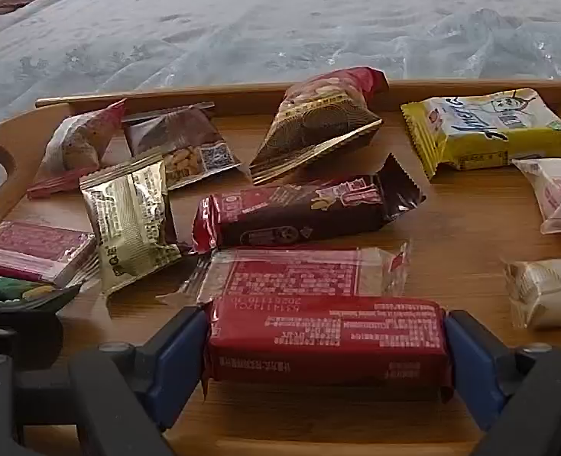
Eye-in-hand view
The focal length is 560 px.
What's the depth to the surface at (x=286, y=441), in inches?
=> 5.3
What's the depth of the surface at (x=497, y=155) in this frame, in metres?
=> 0.254
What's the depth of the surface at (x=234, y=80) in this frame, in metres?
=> 0.414
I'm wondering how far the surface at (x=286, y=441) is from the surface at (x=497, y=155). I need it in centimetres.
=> 17.8
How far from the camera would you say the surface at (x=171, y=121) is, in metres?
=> 0.301
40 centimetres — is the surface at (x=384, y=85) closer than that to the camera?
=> yep
